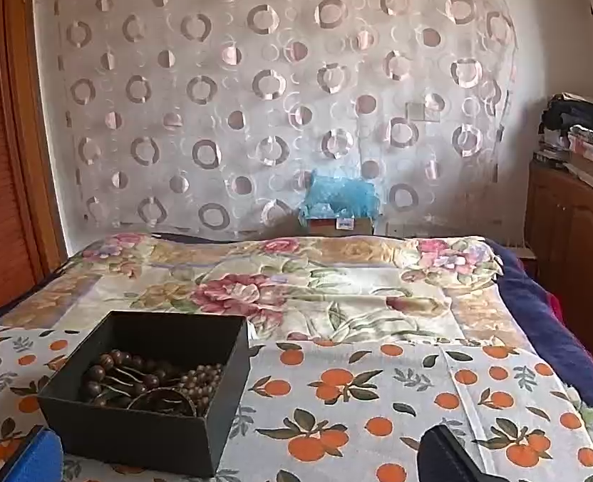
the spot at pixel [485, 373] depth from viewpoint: 359 millimetres
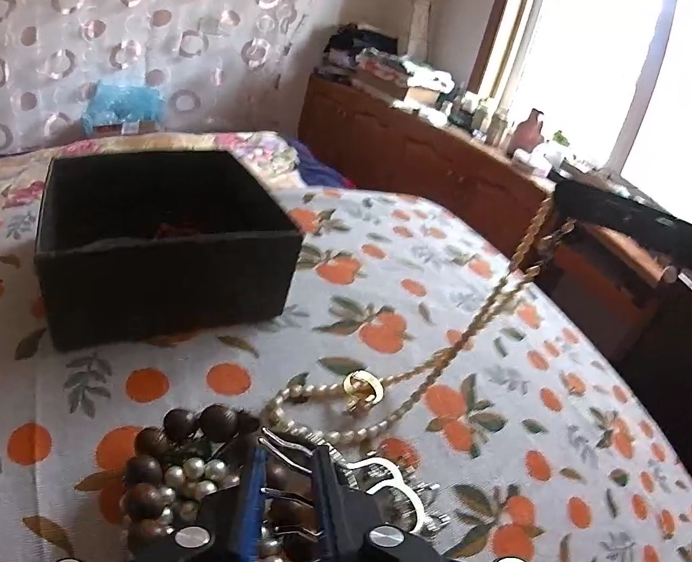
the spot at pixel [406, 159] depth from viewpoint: 1676 millimetres
